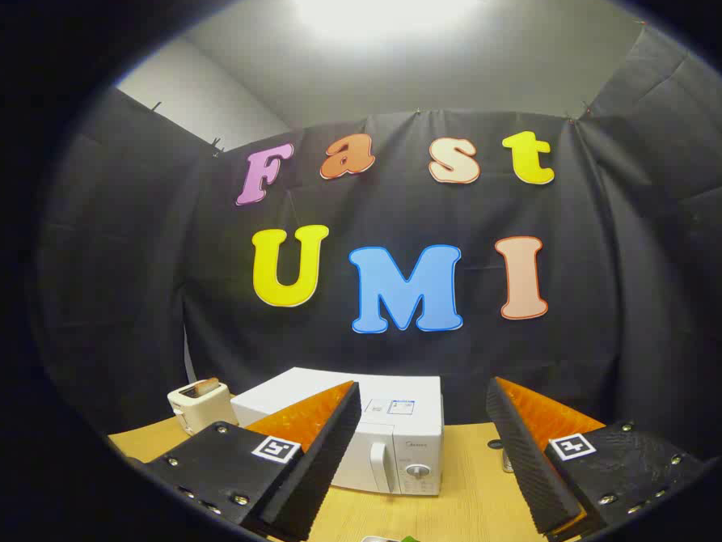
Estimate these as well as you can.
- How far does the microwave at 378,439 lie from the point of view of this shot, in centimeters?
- 32.2 cm.
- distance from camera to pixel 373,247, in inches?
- 32.2 in.
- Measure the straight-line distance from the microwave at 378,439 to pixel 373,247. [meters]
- 0.619 m.
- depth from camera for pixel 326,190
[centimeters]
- 92.0 cm.
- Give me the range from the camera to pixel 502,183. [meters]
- 0.743 m.
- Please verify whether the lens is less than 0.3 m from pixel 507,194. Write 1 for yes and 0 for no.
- 0
